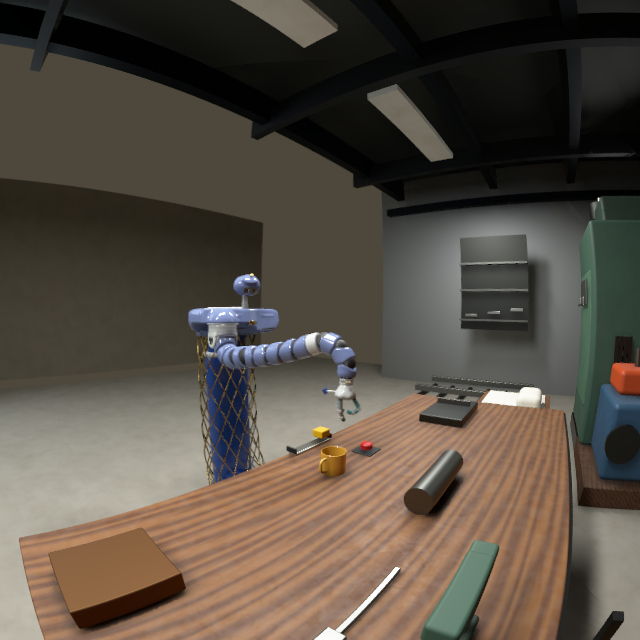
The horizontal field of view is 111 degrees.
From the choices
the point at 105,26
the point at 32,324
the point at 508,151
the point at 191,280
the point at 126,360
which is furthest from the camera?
the point at 191,280

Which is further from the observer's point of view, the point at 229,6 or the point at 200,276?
the point at 200,276

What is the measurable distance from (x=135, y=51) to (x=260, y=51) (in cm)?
137.9

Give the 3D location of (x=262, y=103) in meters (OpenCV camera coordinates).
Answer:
(-0.742, -2.793, 3.593)

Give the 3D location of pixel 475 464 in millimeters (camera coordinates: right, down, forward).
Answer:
(649, 603, 1184)

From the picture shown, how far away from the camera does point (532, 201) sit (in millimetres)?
5040

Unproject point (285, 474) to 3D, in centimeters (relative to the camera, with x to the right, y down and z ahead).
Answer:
(-13.3, 59.6, 117.7)

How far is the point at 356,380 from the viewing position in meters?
6.965

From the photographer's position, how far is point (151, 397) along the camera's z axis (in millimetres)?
5024

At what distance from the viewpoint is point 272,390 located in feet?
19.680

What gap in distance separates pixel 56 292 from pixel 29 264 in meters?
0.931

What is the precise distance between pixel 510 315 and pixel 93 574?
574.2 centimetres

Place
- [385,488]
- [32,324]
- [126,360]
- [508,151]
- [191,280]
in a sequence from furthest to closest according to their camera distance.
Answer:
[191,280] > [126,360] > [32,324] > [508,151] > [385,488]

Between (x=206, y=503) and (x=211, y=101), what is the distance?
3.971 metres

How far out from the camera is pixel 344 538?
78.2 cm

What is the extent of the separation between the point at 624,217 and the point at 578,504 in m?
2.732

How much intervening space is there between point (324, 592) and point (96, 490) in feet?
8.243

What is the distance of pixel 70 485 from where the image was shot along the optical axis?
200.8 centimetres

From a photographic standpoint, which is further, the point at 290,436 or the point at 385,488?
the point at 290,436

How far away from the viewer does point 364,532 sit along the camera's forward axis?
2.650 feet

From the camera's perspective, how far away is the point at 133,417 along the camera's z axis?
3952 mm

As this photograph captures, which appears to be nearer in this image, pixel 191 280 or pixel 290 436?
pixel 290 436

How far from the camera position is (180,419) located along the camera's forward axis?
13.426 feet
